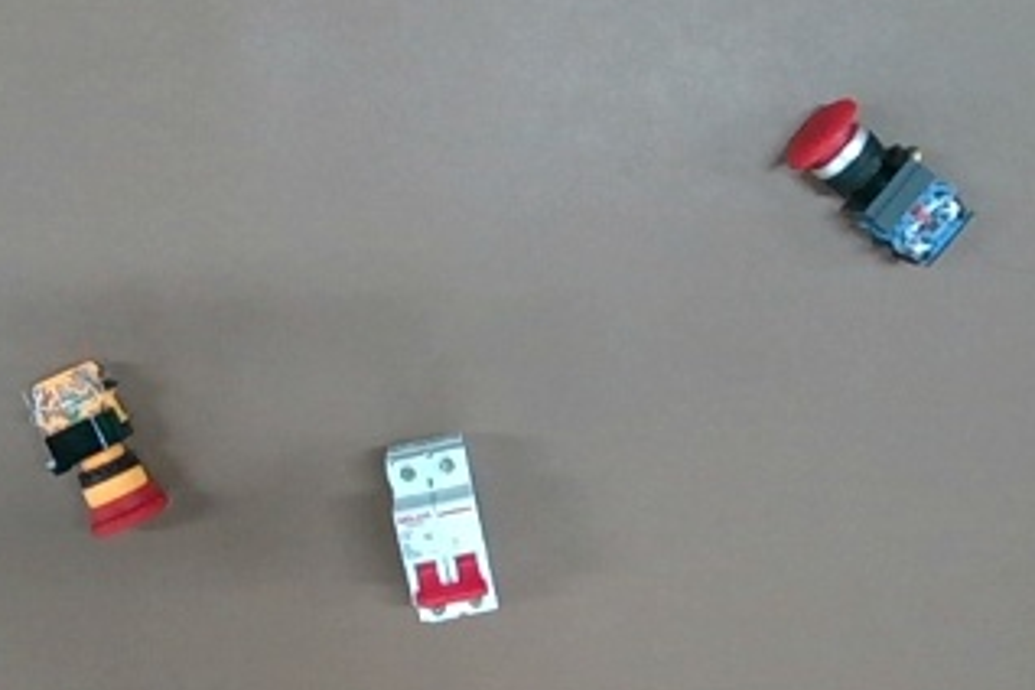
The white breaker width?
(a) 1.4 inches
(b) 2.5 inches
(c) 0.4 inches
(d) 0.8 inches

a

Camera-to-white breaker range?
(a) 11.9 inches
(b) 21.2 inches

b

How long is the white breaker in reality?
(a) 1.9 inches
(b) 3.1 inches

b

